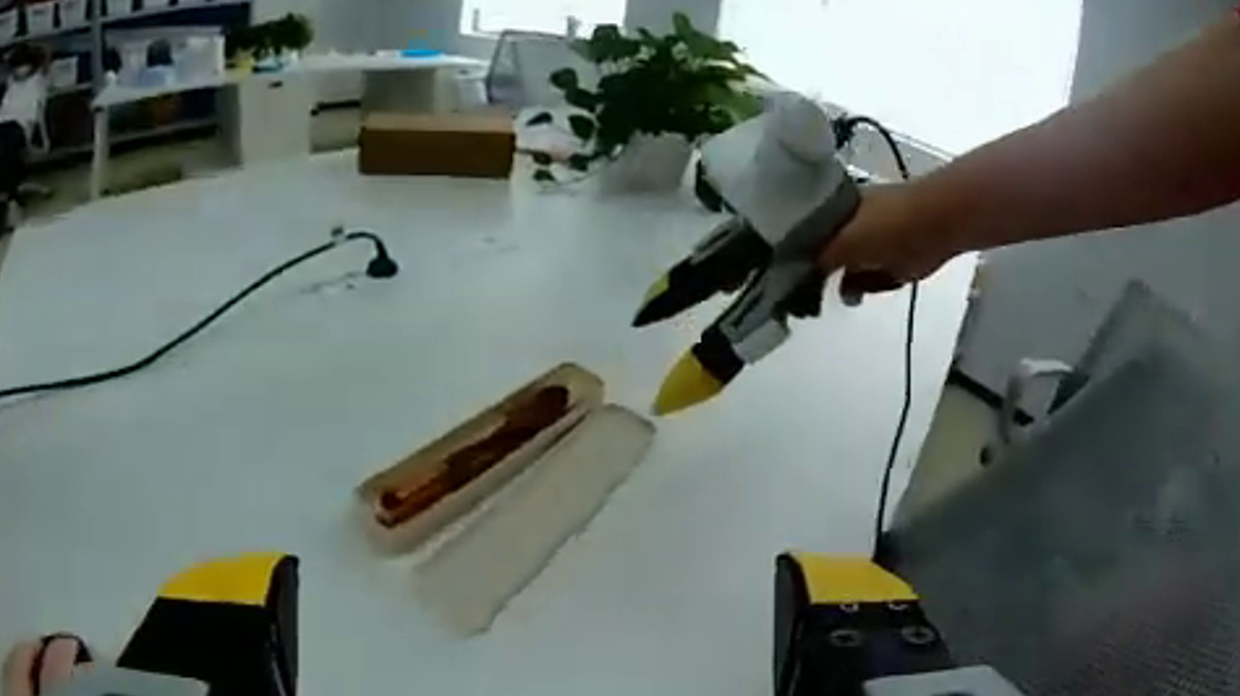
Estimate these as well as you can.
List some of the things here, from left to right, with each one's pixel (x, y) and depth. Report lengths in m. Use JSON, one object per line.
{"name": "green potted plant", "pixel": [291, 32], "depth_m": 2.824}
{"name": "brown cardboard box", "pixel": [443, 145], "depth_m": 0.999}
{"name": "green potted plant", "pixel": [650, 100], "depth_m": 1.006}

